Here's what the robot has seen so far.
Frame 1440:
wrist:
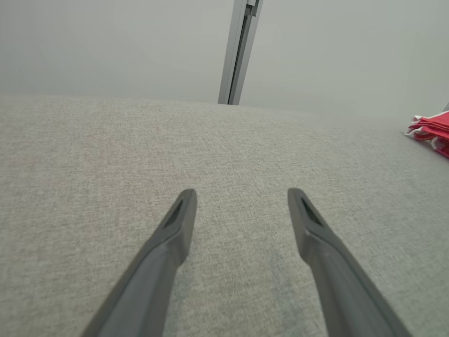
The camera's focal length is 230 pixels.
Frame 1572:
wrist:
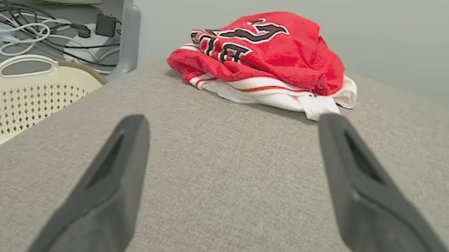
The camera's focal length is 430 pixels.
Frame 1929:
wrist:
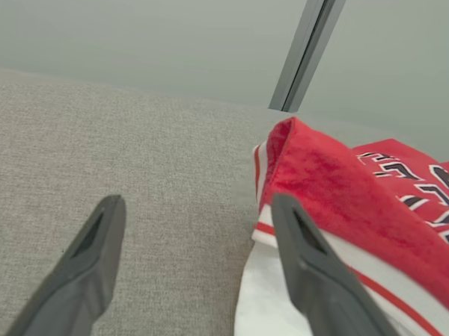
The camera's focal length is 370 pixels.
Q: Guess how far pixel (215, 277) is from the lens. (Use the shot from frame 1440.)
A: 0.112 m.
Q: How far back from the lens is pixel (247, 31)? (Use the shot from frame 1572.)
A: 0.477 m.
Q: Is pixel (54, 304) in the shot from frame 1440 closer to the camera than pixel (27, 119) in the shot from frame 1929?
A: Yes.
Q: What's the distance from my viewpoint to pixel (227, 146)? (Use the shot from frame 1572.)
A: 0.352 m.
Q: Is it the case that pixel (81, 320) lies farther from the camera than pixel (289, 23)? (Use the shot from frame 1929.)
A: No.
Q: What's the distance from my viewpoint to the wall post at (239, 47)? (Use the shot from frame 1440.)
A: 0.568 m.
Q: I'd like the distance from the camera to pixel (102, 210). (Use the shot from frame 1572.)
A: 0.079 m.
